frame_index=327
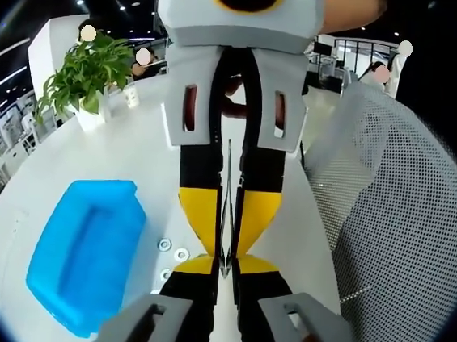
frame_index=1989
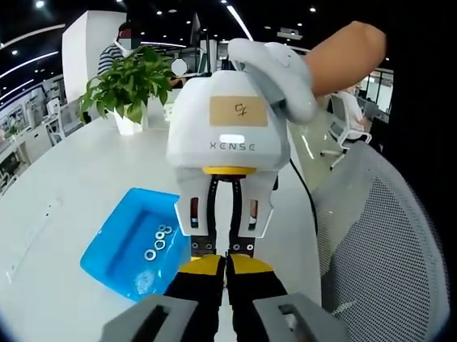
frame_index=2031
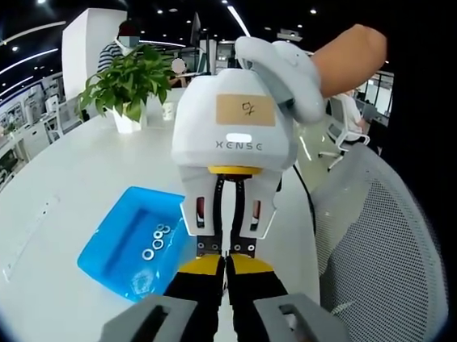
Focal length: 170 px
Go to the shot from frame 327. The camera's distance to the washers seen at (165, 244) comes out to 6.3 inches.
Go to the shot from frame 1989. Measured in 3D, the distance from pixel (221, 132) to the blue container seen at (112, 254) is 10.2 inches.
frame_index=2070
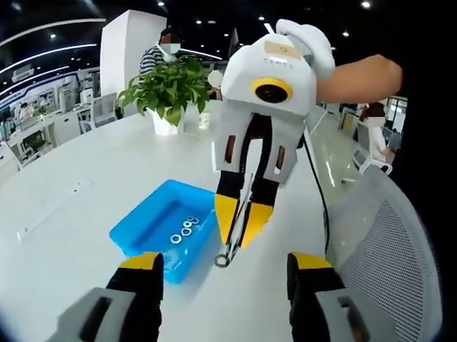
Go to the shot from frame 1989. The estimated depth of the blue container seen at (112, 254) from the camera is 7.7 inches.
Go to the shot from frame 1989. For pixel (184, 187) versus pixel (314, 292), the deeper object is pixel (314, 292).
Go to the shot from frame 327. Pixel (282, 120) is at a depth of 3.5 inches.
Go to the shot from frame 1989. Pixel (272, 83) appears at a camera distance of 2.9 inches.
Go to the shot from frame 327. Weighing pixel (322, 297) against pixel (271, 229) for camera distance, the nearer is pixel (322, 297).
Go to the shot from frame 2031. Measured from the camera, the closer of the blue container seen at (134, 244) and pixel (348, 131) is the blue container seen at (134, 244).
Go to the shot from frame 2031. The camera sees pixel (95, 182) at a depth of 13.1 inches.
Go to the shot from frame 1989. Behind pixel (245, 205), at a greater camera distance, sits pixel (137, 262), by 2.4 inches.
